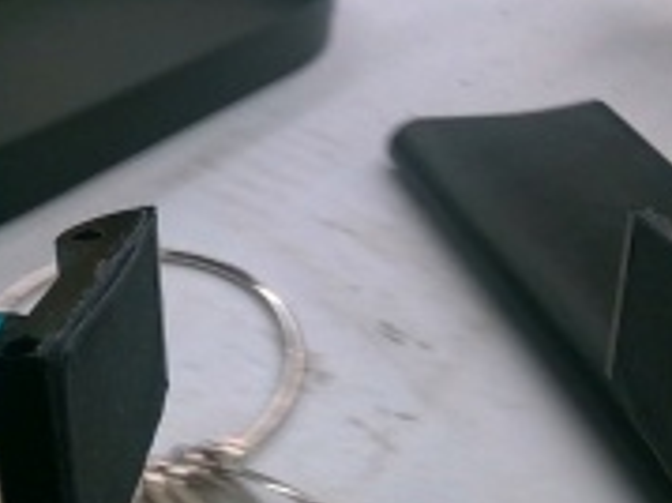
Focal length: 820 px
depth of point [110, 46]: 35.0 centimeters
camera-to-point [339, 99] distance: 34.1 centimeters
point [606, 437] z-depth: 22.1 centimeters
camera depth of point [557, 388]: 23.2 centimeters
point [339, 99] / point [110, 46] distance: 10.2 centimeters
depth to point [632, 5]: 46.8 centimeters
depth to point [546, 208]: 27.2 centimeters
